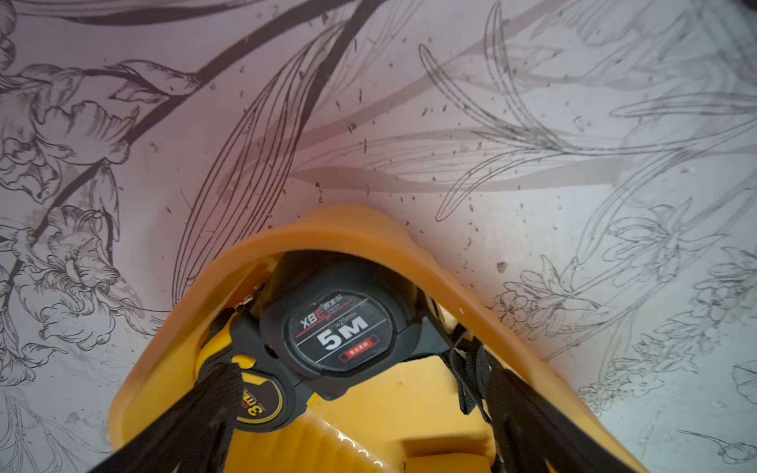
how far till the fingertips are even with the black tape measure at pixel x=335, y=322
The black tape measure at pixel x=335, y=322: 16 millimetres.
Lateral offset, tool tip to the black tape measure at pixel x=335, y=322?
13 millimetres to the left, approximately.
